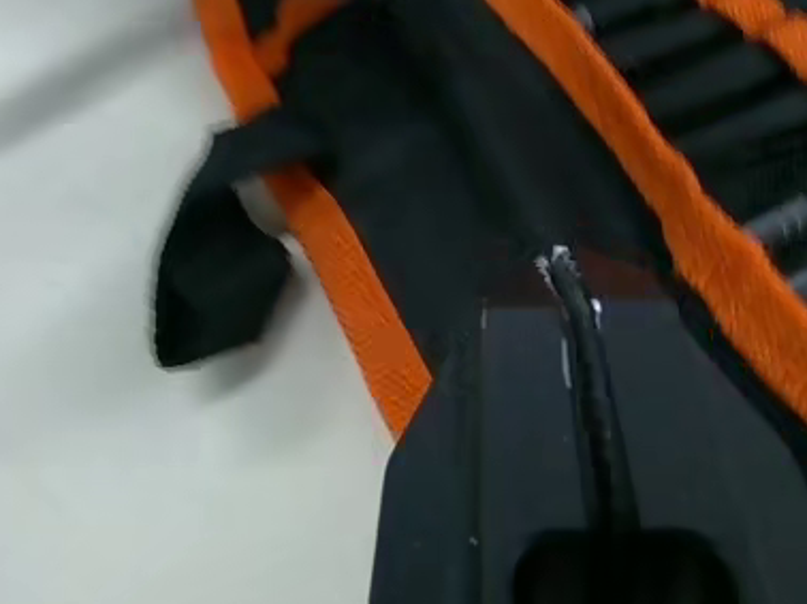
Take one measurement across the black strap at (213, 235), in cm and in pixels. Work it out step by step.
Actual size ≈ 2.0 cm
Endpoints: (173, 222), (287, 260)
Apparent size = √((287 - 173)² + (260 - 222)²) = 120 px
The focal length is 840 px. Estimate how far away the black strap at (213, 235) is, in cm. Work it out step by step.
Distance from the camera = focal length × actual size / apparent size = 840 × 2.0 / 120 = 14.0 cm
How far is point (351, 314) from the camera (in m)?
0.137
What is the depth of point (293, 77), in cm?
16.1
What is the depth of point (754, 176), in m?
0.148
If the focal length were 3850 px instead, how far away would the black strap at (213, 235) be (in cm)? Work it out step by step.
Distance from the camera = focal length × actual size / apparent size = 3850 × 2.0 / 120 = 64.2 cm
